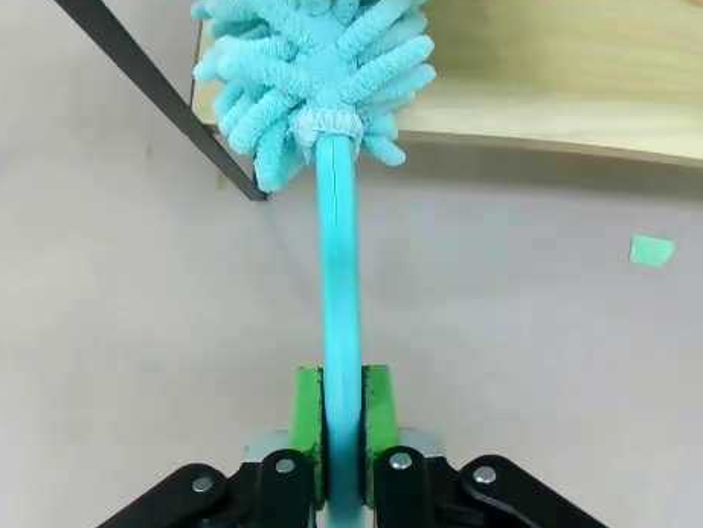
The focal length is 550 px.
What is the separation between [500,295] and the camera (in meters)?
0.378

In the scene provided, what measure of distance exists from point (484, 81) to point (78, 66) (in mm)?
327

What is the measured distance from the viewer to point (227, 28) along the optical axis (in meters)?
0.137

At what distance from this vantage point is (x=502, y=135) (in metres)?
0.220

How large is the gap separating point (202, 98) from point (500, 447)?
1.007 ft

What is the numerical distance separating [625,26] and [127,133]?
1.111 ft

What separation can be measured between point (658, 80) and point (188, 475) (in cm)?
25.2

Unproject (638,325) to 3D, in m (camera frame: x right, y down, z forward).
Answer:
(0.218, 0.048, 0.378)

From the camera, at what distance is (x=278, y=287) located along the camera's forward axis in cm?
37.6

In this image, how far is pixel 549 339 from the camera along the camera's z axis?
1.237 ft

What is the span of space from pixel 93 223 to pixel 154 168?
0.062 m

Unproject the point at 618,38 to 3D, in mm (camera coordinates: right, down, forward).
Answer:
(129, -104, 225)

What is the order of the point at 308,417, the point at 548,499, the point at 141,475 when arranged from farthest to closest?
the point at 141,475 → the point at 308,417 → the point at 548,499

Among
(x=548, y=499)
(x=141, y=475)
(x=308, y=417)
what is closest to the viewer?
(x=548, y=499)

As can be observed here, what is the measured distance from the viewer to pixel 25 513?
36.4 cm

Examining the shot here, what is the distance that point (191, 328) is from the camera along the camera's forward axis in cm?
37.3

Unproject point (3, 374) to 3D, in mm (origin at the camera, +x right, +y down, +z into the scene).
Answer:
(-272, 91, 369)

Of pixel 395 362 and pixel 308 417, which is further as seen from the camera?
pixel 395 362

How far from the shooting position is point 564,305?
37.8 centimetres

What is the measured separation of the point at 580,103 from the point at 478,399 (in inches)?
8.84

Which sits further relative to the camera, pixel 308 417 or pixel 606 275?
pixel 606 275

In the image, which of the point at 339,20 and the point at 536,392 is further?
the point at 536,392

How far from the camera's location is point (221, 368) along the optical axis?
373mm
